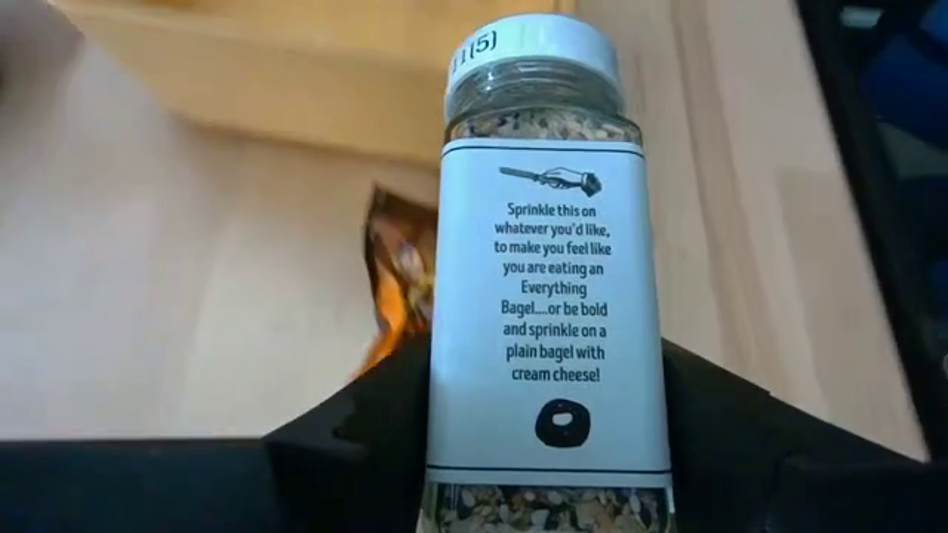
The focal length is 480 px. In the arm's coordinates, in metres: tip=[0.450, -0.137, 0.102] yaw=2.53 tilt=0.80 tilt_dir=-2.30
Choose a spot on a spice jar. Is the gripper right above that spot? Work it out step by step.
Spice jar: pixel (548, 431)
Going straight down, the gripper lands at: (522, 355)
Offset right in the picture ~ 0.000 m
Offset up in the picture ~ -0.019 m
Picture right, in the arm's axes = (cos(yaw), sin(yaw)) = (cos(2.53), sin(2.53)) = (-0.819, 0.574)
Picture up, in the arm's axes = (-sin(yaw), cos(yaw)) = (-0.574, -0.819)
Move = offset right * picture right + offset up * picture up = 0.000 * (-0.819, 0.574) + (-0.019) * (-0.574, -0.819) = (0.011, 0.016) m
Goal = tip + move = (0.450, -0.137) + (0.011, 0.016) = (0.461, -0.121) m
Length of the move = sqrt(0.011**2 + 0.016**2) = 0.019 m
Lined up (within 0.02 m)? 0.019 < 0.02, so yes
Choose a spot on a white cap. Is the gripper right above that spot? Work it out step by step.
White cap: pixel (551, 36)
Going straight down, the gripper lands at: (522, 355)
Offset right in the picture ~ 0.003 m
Offset up in the picture ~ 0.062 m
Picture right, in the arm's axes = (cos(yaw), sin(yaw)) = (cos(2.53), sin(2.53)) = (-0.819, 0.574)
Picture up, in the arm's axes = (-sin(yaw), cos(yaw)) = (-0.574, -0.819)
Move = offset right * picture right + offset up * picture up = 0.003 * (-0.819, 0.574) + 0.062 * (-0.574, -0.819) = (-0.038, -0.049) m
Goal = tip + move = (0.450, -0.137) + (-0.038, -0.049) = (0.412, -0.186) m
Length of the move = sqrt((-0.038)**2 + (-0.049)**2) = 0.062 m
Lined up (within 0.02 m)? 0.062 >= 0.02, so no
